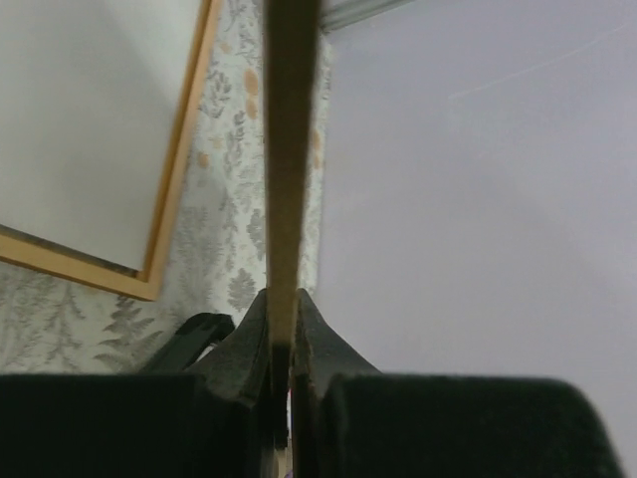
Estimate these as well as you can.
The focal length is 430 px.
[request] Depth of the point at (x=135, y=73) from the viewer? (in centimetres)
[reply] Maybe 43.3 cm.
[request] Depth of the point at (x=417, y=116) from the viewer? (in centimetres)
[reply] Maybe 76.0 cm.
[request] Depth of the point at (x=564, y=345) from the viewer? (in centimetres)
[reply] Maybe 58.1 cm.
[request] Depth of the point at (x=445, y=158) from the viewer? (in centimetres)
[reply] Maybe 71.8 cm.
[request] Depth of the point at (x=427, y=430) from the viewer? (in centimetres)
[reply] Maybe 3.2 cm.
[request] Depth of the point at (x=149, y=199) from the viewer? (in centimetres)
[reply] Maybe 43.7 cm.
